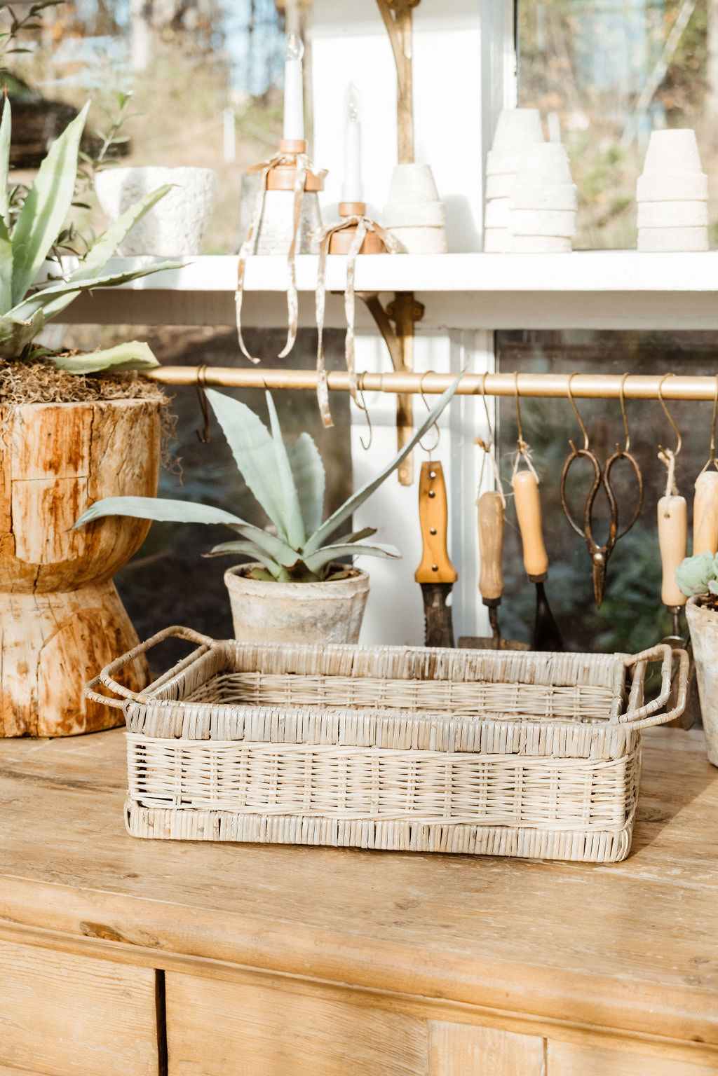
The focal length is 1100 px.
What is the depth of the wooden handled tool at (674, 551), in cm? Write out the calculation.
Opposite edges: (672, 495), (671, 607)
True size across the view ≈ 11.2 cm
Apparent size = √((672 − 671)² + (607 − 495)²) = 112 px
Depth = focal length × true size / apparent size = 1100 × 11.2 / 112 = 110.0 cm
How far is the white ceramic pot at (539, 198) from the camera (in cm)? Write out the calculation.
Opposite edges: (510, 196), (576, 197)
True size across the view ≈ 6.8 cm
Apparent size = √((576 − 510)² + (197 − 196)²) = 66 px
Depth = focal length × true size / apparent size = 1100 × 6.8 / 66 = 113.3 cm
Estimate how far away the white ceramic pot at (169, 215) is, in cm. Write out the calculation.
Opposite edges: (94, 187), (216, 187)
True size across the view ≈ 14.4 cm
Apparent size = 216 − 94 = 122 px
Depth = focal length × true size / apparent size = 1100 × 14.4 / 122 = 129.8 cm
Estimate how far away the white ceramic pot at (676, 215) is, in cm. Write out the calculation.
Opposite edges: (637, 214), (708, 213)
True size across the view ≈ 7.0 cm
Apparent size = √((708 − 637)² + (214 − 213)²) = 71 px
Depth = focal length × true size / apparent size = 1100 × 7.0 / 71 = 108.5 cm
